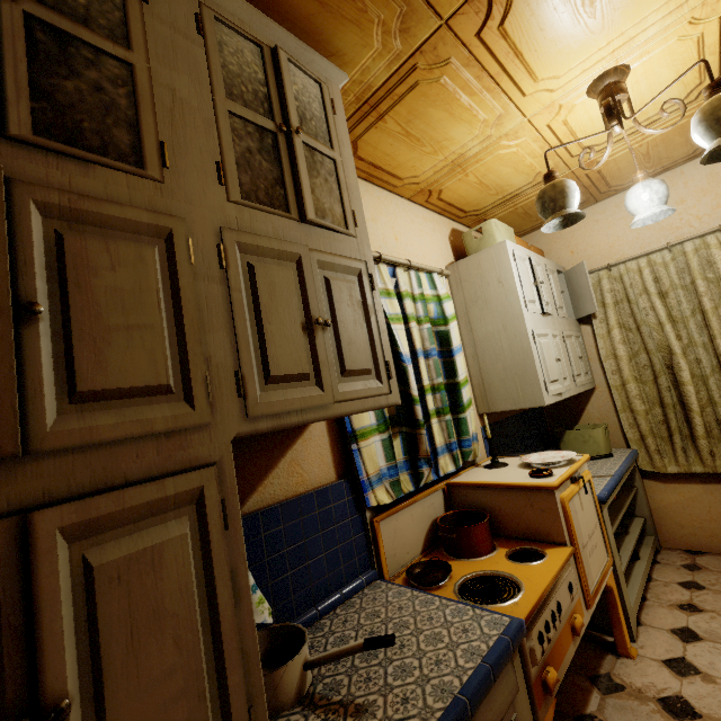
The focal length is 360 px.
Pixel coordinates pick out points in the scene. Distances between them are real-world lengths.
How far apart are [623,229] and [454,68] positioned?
2.33 m

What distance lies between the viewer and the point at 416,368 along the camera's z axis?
2.08 metres

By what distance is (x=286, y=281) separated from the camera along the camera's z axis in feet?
3.25

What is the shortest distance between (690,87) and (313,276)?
244cm

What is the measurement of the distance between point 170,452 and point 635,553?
128 inches

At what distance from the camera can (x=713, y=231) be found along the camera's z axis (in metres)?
2.56

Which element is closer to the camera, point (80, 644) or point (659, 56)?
point (80, 644)

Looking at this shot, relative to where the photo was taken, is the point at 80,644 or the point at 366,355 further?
the point at 366,355

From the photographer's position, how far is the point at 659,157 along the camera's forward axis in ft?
8.52

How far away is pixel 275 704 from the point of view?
3.11ft

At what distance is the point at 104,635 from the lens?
57 centimetres

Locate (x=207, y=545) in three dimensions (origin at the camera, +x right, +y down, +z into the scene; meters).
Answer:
(-0.30, 0.37, 0.72)

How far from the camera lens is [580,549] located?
1709 millimetres

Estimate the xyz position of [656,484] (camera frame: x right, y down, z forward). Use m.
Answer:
(2.42, 1.02, 2.95)

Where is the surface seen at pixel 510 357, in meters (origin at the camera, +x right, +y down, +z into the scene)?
(1.01, -0.02, 2.41)

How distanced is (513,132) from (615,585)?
102 inches

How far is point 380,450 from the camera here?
5.81 feet

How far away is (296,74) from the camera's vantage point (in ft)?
4.00

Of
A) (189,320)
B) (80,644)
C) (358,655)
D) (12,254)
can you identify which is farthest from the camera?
(358,655)

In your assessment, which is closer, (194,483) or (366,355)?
(194,483)

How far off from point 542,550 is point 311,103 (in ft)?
6.74

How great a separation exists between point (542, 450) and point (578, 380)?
773 mm

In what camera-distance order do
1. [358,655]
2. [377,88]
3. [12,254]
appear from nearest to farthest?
[12,254] → [358,655] → [377,88]
